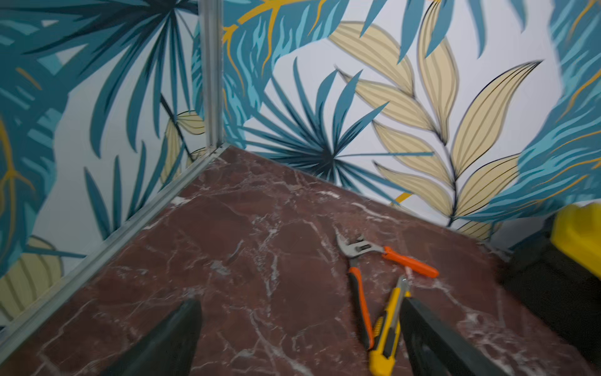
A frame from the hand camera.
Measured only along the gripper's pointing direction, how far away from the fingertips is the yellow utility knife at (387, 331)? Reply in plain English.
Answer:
Along where the gripper points, the separation between its tips and the yellow utility knife at (387, 331) is 4.7 inches.
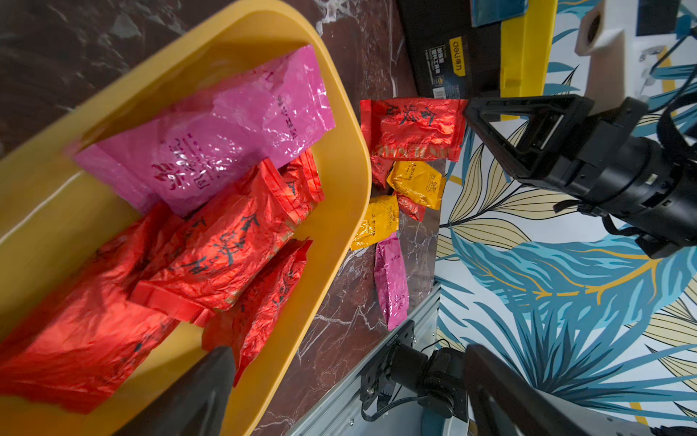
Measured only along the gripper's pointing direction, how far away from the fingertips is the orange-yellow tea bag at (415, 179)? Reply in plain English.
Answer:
Along where the gripper points, the separation between its tips and the orange-yellow tea bag at (415, 179) is 11.7 inches.
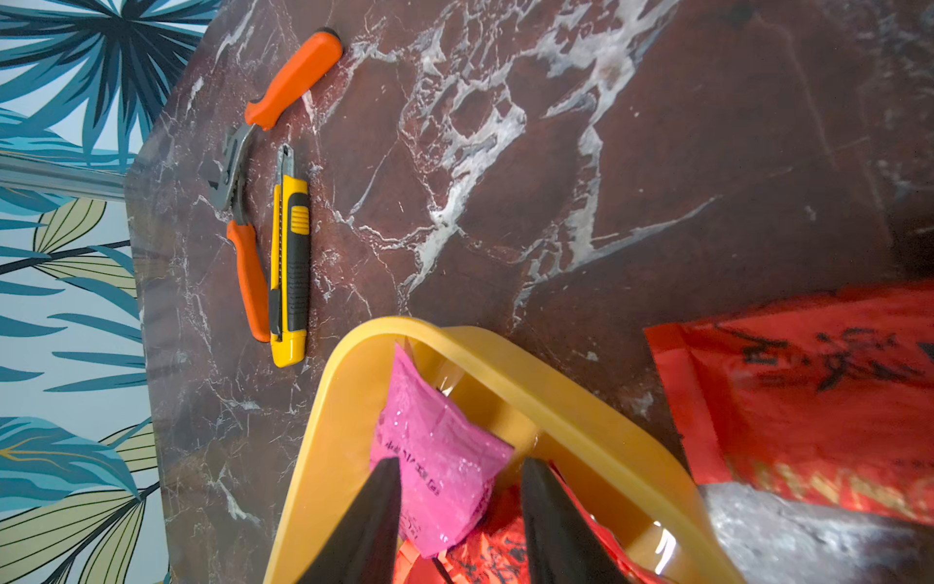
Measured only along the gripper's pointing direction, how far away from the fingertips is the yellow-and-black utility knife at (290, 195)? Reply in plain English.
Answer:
Along where the gripper points, the separation between its tips and the yellow-and-black utility knife at (290, 195) is 7.1 inches.
